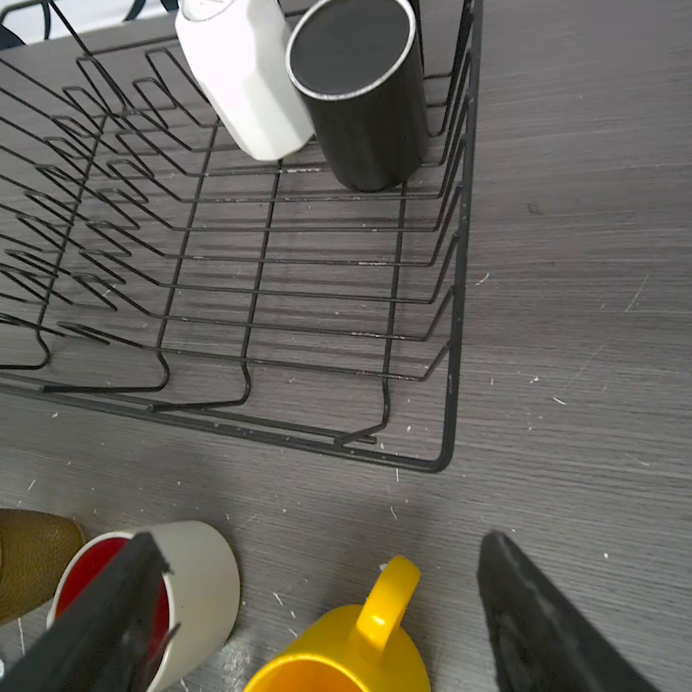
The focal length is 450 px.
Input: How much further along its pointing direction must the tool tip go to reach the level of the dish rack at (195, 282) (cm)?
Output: approx. 30.3cm
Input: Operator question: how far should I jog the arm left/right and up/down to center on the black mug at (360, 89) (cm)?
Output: 2.6cm to the right and 7.3cm up
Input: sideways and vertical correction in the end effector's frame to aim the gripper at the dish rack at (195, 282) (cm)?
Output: 10.8cm to the left and 8.0cm down
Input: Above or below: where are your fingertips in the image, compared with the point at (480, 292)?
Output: below
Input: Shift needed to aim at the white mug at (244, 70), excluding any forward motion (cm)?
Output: 4.9cm to the left and 8.1cm up
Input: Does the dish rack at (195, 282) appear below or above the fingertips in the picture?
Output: above
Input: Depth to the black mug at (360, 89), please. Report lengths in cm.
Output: approx. 25.5cm
